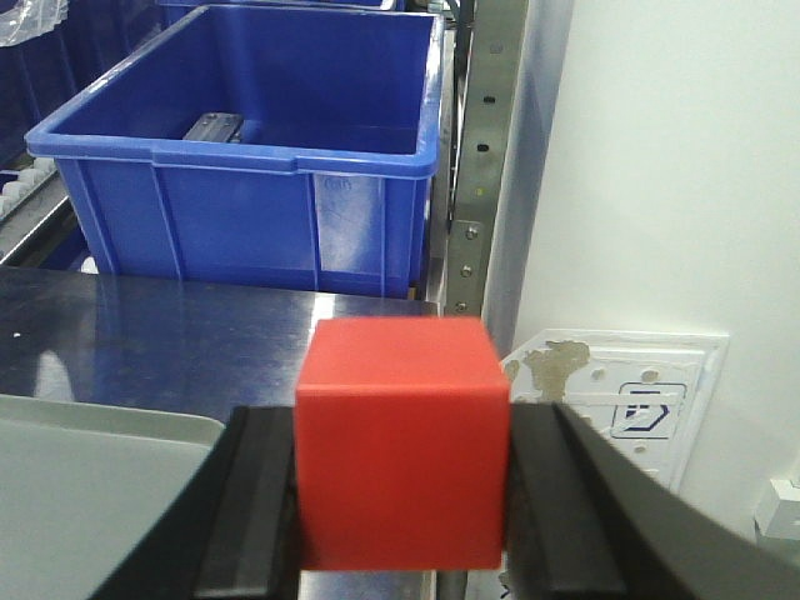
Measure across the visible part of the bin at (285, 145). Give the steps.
Physical size ≈ 34.3 cm
Edges: (36, 126), (436, 157)
Size in pixels = √((436 − 36)² + (157 − 126)²) = 401 px
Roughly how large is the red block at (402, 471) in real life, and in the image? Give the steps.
Physical size ≈ 4.6 cm
Edges: (402, 318), (402, 569)
Size in pixels = 569 − 318 = 251 px
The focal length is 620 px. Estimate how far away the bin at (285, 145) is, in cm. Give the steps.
Depth = focal length × physical size / size in pixels = 620 × 34.3 / 401 = 53.0 cm
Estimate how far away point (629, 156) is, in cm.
72.5
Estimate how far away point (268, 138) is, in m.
0.931
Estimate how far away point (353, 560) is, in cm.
10.5
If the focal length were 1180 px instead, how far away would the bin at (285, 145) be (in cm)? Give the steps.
Depth = focal length × physical size / size in pixels = 1180 × 34.3 / 401 = 100.9 cm
